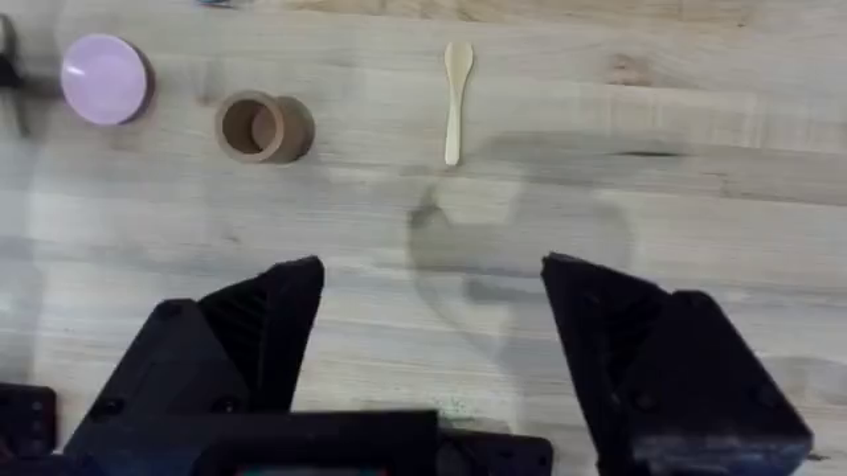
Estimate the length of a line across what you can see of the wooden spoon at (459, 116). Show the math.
True size ~ 10.3 cm
Opposite edges: (459, 42), (459, 160)
Apparent size = 160 - 42 = 118 px
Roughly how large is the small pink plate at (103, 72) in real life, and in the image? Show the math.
True size ~ 7.9 cm
Opposite edges: (104, 35), (104, 124)
Apparent size = 124 - 35 = 89 px
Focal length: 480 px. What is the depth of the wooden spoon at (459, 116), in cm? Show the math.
Depth = focal length * true size / apparent size = 480 * 10.3 / 118 = 41.9 cm
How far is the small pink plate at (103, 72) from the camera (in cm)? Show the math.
Depth = focal length * true size / apparent size = 480 * 7.9 / 89 = 42.6 cm
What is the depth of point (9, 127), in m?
0.456
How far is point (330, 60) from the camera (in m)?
0.435
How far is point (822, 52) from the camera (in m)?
0.414
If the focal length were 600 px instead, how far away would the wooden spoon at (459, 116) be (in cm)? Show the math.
Depth = focal length * true size / apparent size = 600 * 10.3 / 118 = 52.4 cm
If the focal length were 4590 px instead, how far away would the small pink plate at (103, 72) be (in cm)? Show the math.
Depth = focal length * true size / apparent size = 4590 * 7.9 / 89 = 407.4 cm
